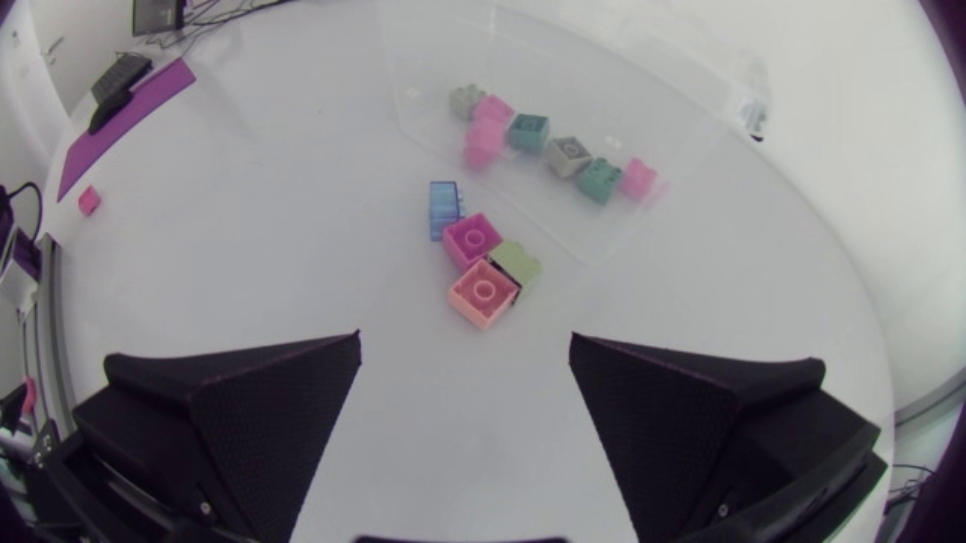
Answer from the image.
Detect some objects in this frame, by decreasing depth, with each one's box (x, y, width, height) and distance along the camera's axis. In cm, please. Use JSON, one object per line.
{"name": "pink toy block", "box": [463, 118, 43, 51], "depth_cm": 23.9}
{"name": "blue toy block", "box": [429, 181, 36, 60], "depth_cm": 23.6}
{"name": "pink toy block", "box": [442, 214, 61, 58], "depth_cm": 23.6}
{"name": "magenta toy block", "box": [465, 118, 41, 34], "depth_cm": 23.3}
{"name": "teal toy block", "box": [450, 84, 36, 37], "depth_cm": 22.3}
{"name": "pink toy block", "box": [448, 261, 71, 69], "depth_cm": 21.8}
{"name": "teal toy block", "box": [488, 240, 54, 63], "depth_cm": 21.6}
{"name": "pink toy block", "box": [474, 94, 41, 33], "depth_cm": 20.7}
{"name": "teal toy block", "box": [507, 113, 42, 39], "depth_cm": 20.4}
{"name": "teal toy block", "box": [577, 157, 45, 47], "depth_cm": 19.2}
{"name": "pink toy block", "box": [619, 158, 38, 44], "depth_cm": 17.0}
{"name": "clear plastic container", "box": [380, 0, 381, 264], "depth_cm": 12.7}

